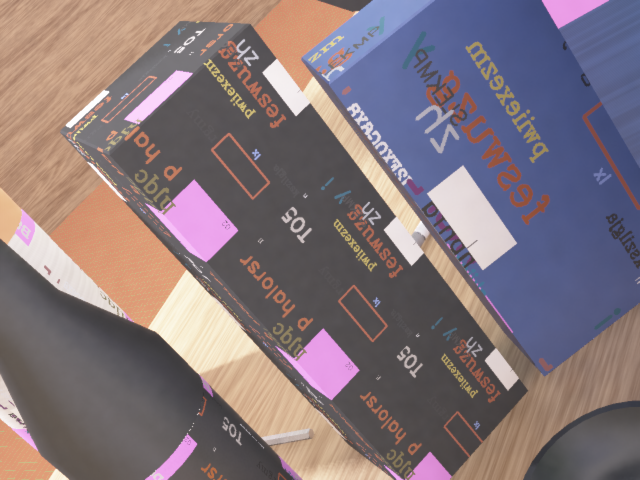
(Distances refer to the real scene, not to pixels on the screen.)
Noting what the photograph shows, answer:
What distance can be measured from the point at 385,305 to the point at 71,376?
12.6 cm

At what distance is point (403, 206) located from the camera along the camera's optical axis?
2.059 feet

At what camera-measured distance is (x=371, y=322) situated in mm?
401

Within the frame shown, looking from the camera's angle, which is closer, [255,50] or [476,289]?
[255,50]

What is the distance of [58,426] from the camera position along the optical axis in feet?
1.141

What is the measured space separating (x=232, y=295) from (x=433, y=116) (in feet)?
0.333

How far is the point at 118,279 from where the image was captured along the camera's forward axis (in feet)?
10.870

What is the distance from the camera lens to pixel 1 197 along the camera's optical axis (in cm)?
52.3

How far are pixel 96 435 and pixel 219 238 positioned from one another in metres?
0.080

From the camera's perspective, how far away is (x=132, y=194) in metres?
0.375

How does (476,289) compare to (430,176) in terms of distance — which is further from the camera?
(476,289)

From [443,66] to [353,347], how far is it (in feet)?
0.372

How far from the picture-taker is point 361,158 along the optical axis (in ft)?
2.328

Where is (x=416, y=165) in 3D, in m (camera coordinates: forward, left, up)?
(0.391, -0.037, 0.029)

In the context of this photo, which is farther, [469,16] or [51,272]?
[51,272]

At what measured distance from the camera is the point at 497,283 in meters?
0.421

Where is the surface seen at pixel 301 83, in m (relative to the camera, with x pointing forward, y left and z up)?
(3.616, 0.066, 0.555)
